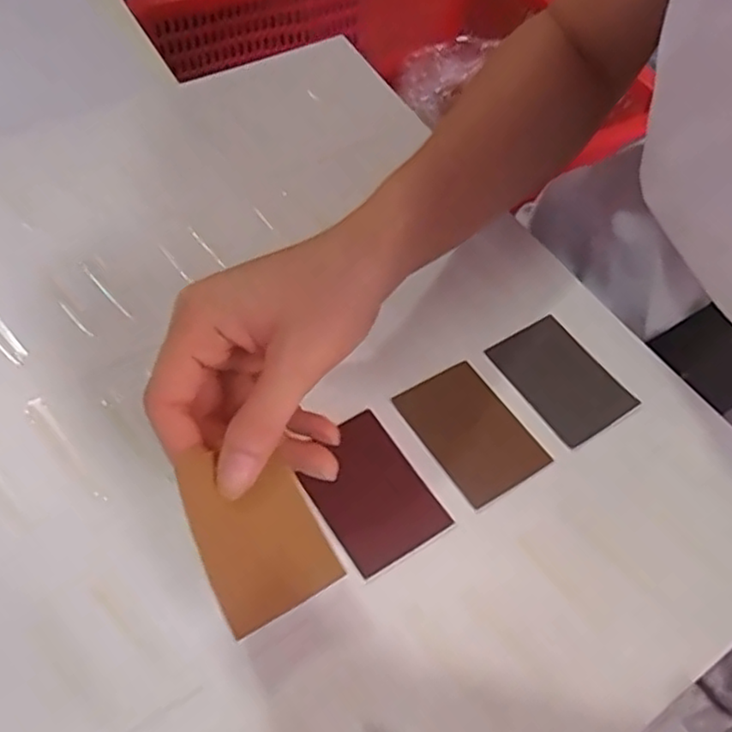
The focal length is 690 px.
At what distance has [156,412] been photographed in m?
0.264

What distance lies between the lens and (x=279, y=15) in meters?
0.729

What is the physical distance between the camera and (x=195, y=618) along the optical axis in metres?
0.268

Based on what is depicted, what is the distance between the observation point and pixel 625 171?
0.403 meters

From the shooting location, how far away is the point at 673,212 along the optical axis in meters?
0.327

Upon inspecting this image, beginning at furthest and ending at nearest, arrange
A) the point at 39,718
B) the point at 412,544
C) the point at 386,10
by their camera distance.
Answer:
the point at 386,10
the point at 412,544
the point at 39,718

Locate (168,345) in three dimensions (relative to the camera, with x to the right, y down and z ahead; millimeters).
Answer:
(-76, -8, 265)

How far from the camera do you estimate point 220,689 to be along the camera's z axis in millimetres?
254

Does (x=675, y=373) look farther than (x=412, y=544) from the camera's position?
Yes

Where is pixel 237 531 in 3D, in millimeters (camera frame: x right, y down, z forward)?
(-49, 63, 263)

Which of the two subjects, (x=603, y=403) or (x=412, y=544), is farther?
(x=603, y=403)

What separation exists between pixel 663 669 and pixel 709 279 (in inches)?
6.82

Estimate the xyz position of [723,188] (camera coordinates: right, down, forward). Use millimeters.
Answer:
(146, -73, 281)

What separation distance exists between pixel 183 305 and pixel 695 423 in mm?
252

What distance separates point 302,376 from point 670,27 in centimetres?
20.4

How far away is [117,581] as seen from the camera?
0.275m

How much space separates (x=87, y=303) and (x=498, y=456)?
9.12 inches

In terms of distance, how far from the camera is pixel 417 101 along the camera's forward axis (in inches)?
27.03

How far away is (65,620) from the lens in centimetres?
26.5

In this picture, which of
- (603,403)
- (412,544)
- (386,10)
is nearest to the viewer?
(412,544)

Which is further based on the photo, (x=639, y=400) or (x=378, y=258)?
(x=639, y=400)

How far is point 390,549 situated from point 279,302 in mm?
114

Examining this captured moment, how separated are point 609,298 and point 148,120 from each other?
11.91 inches
